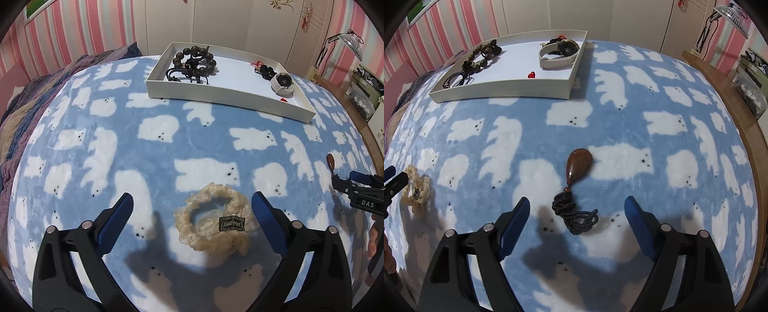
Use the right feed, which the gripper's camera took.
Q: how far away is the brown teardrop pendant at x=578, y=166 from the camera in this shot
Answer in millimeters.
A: Somewhere near 146 mm.
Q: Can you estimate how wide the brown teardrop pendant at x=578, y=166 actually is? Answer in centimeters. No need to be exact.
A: Approximately 2 cm.
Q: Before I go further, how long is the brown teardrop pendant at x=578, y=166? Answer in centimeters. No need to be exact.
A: Around 4 cm long.
